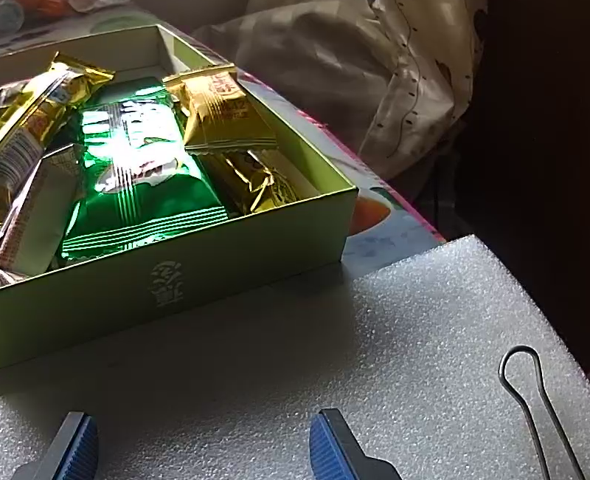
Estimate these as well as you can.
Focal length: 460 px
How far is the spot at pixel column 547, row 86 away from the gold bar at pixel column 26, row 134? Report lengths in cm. 77.4 cm.
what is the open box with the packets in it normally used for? holding and storing small items
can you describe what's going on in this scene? an open green box filled with shiny wrapped packets sits at the upper left, with strong light reflecting off the wrappers. in front of it is a pale, foam-like sheet with a bent metal wire loop at the right, and the gripper's blue and dark tips show at the bottom. a pale, crinkled bag-like thing is behind the box, and the right side is very dark.
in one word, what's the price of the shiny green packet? unknown
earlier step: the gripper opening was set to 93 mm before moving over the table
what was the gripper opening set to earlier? 93 mm
